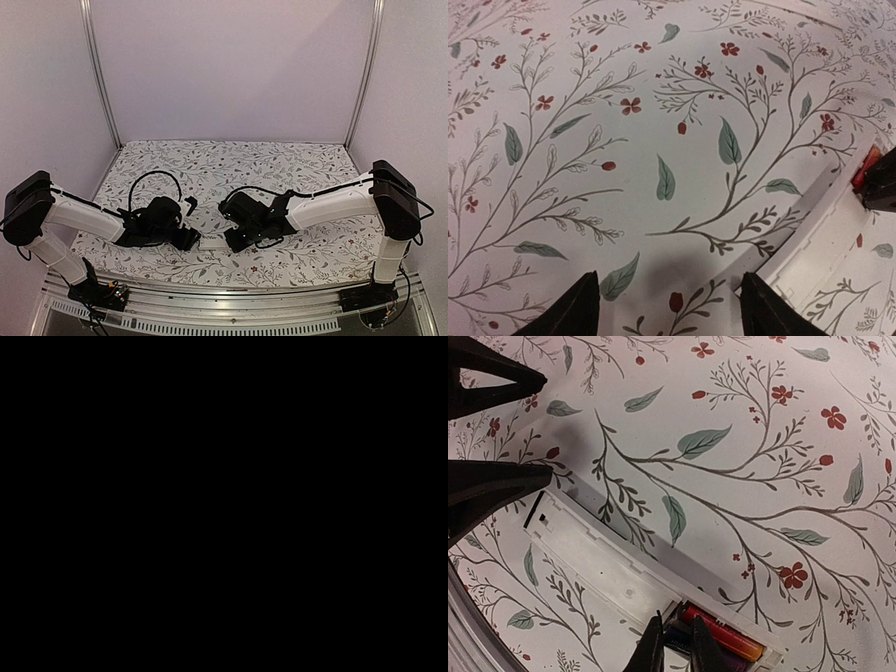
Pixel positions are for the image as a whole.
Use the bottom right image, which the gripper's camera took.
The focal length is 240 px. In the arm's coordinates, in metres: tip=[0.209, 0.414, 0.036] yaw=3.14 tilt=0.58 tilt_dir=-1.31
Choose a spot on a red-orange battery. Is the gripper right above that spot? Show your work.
Red-orange battery: pixel (722, 631)
Spot straight below the gripper: (684, 606)
Offset right in the image ≈ 0.020 m
Offset up in the image ≈ -0.004 m
Image right, in the arm's axes = (cos(yaw), sin(yaw)) = (cos(3.14), sin(3.14)) = (-1.000, 0.002)
Image up, in the arm's axes = (-sin(yaw), cos(yaw)) = (-0.002, -1.000)
Move = offset right × image right + offset up × image up = 0.020 × (-1.000, 0.002) + (-0.004) × (-0.002, -1.000) = (-0.020, 0.004) m
Target = tip + move = (0.209, 0.414) + (-0.020, 0.004) = (0.189, 0.418) m
Length of the move = √((-0.020)² + 0.004²) = 0.02040 m
Lined up (within 0.02 m)? 0.02040 ≥ 0.02, so no
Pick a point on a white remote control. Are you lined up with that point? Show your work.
White remote control: pixel (602, 560)
Spot straight below the gripper: (684, 606)
Offset right in the image ≈ -0.034 m
Offset up in the image ≈ 0.028 m
Image right, in the arm's axes = (cos(yaw), sin(yaw)) = (cos(3.14), sin(3.14)) = (-1.000, 0.002)
Image up, in the arm's axes = (-sin(yaw), cos(yaw)) = (-0.002, -1.000)
Move = offset right × image right + offset up × image up = -0.034 × (-1.000, 0.002) + 0.028 × (-0.002, -1.000) = (0.034, -0.028) m
Target = tip + move = (0.209, 0.414) + (0.034, -0.028) = (0.243, 0.386) m
Length of the move = √(0.034² + (-0.028)²) = 0.044 m
Lined up (within 0.02 m)? 0.044 ≥ 0.02, so no
